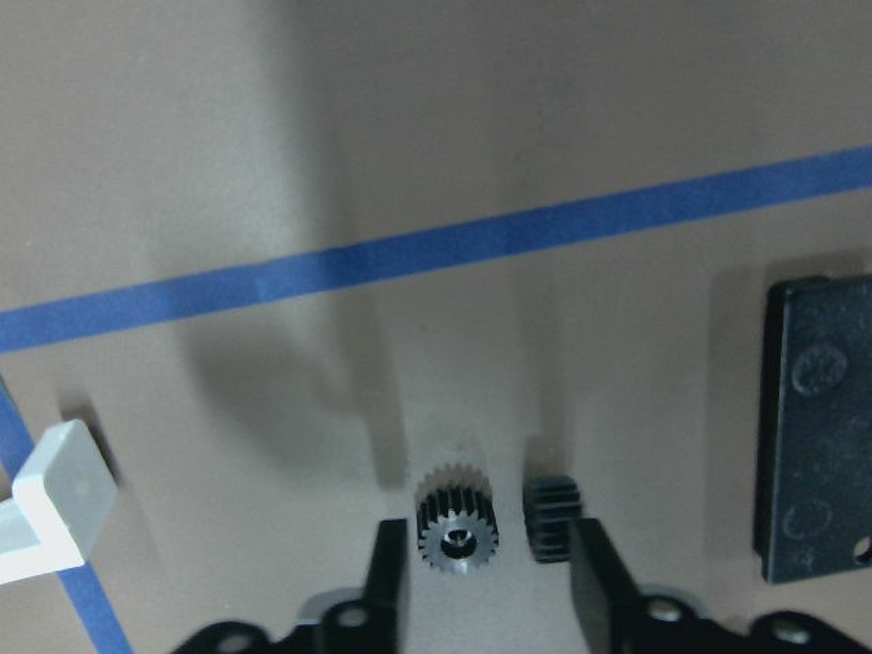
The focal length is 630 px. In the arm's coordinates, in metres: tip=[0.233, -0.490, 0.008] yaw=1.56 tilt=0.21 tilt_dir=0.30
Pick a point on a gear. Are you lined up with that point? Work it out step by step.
Gear: pixel (458, 537)
Spot straight below the gripper: (485, 542)
Gap right in the picture ≈ -0.007 m
Gap up in the picture ≈ 0.000 m
Picture right, in the arm's axes = (cos(yaw), sin(yaw)) = (cos(1.56), sin(1.56)) = (0.011, 1.000)
Picture up, in the arm's axes = (-sin(yaw), cos(yaw)) = (-1.000, 0.011)
Move = gap right × picture right + gap up × picture up = -0.007 × (0.011, 1.000) + 0.000 × (-1.000, 0.011) = (0.000, -0.007) m
New position = tip + move = (0.233, -0.490) + (0.000, -0.007) = (0.233, -0.497) m
Length of the move = √(0.000² + (-0.007)²) = 0.007 m
Lined up (within 0.02 m)? 0.007 < 0.02, so yes
